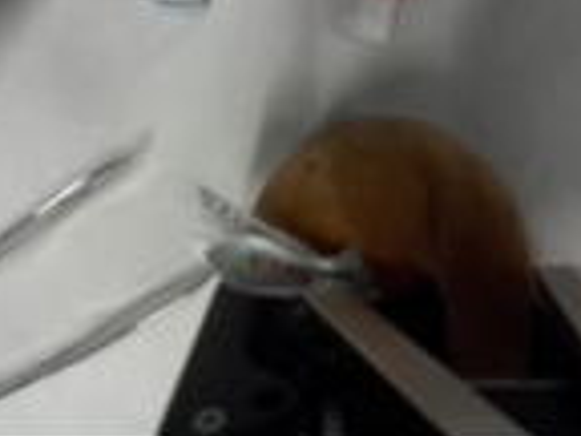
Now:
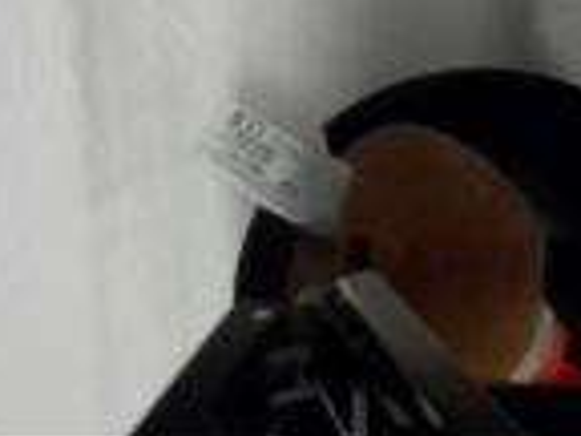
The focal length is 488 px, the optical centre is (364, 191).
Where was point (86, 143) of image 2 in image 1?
out of view
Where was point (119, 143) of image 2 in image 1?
out of view
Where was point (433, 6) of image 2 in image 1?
out of view
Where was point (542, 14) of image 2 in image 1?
out of view
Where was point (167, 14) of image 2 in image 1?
out of view
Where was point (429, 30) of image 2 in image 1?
out of view
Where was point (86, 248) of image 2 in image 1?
out of view
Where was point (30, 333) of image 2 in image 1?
out of view
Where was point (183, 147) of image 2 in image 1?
out of view
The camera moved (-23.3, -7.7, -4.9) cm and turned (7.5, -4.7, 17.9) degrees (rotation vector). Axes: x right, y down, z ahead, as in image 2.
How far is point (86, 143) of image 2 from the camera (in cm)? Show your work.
In image 1: out of view, so can't triangulate
Depth ≈ 23.0 cm
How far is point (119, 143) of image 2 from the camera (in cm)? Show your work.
In image 1: out of view, so can't triangulate
Depth ≈ 23.0 cm
